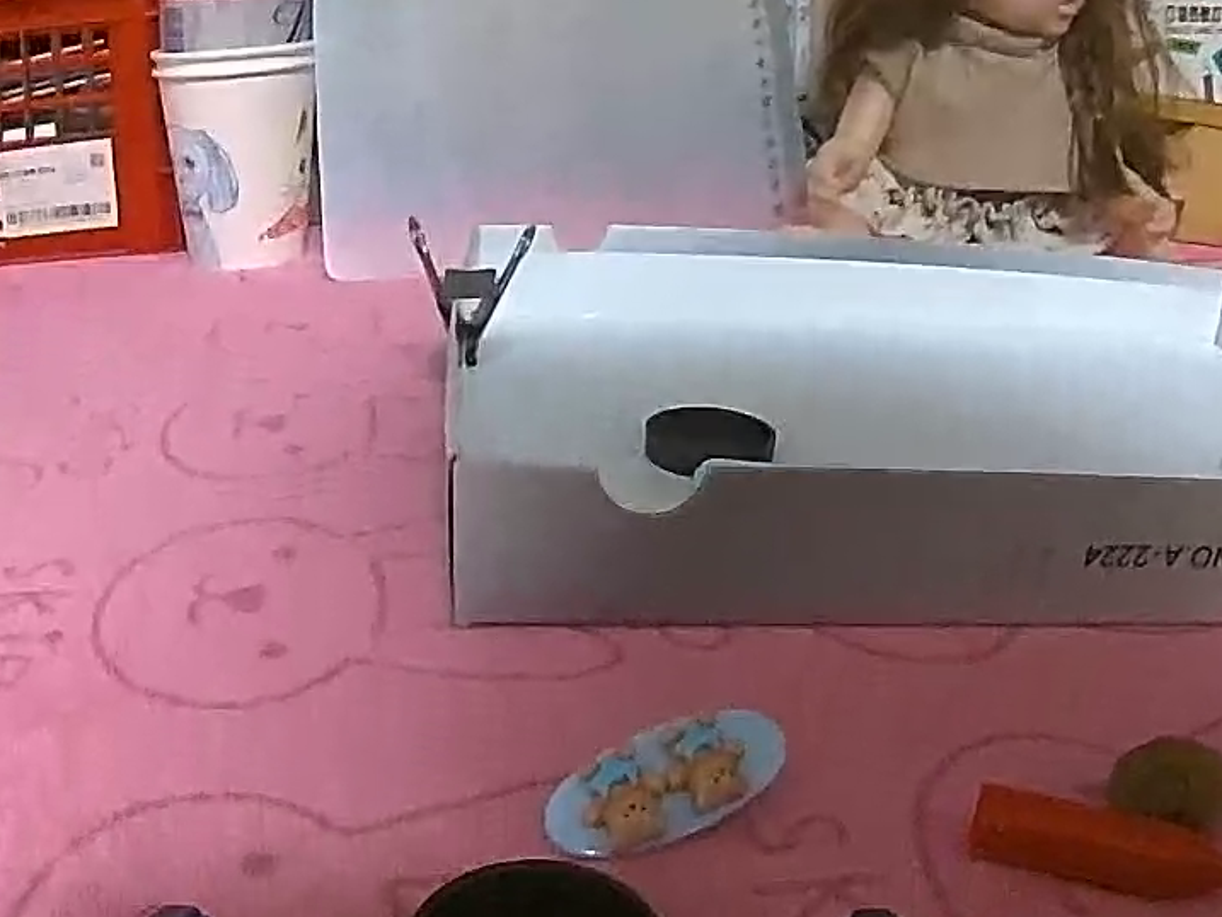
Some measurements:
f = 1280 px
**If you sort the cup and the blue oval badge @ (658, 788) by negative x ascending, which is at index 0, the blue oval badge or the cup?**
the blue oval badge

**If the doll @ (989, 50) tows the cup behind it, which way is the pair heading in the image, left or right?**
right

**In pixel coordinates where y counts downward from the top row, which of the cup or the blue oval badge has the larger y value?**
the blue oval badge

**From the camera's viewpoint, would 'go right of the doll' be a good hint for finding the blue oval badge?**
no

**A laser rangefinder at the camera fires one pulse that strikes both the cup and the blue oval badge. Does the reflection off the cup come back earlier?**
no

